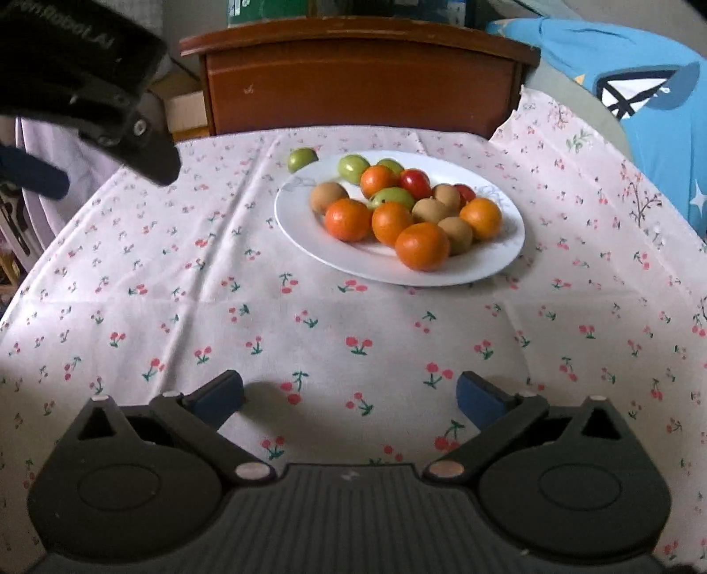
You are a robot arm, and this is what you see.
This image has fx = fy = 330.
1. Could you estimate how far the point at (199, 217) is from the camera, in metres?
0.265 m.
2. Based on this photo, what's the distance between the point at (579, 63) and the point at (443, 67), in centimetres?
18.4 cm.
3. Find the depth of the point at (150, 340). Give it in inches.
6.7 in.
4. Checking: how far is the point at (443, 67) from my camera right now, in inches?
13.6 in.
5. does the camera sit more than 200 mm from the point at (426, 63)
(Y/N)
Y.
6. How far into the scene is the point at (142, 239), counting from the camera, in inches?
9.7 in.
